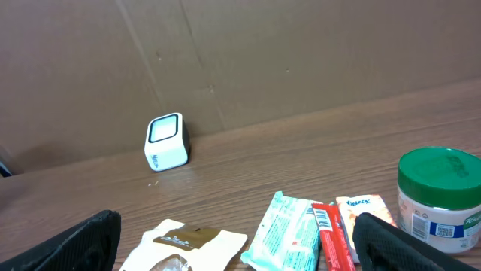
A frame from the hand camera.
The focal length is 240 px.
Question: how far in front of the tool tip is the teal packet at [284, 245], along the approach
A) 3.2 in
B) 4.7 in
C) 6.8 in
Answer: B

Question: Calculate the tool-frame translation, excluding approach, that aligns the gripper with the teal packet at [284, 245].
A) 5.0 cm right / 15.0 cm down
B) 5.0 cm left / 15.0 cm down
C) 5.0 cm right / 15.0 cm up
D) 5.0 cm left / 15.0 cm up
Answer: A

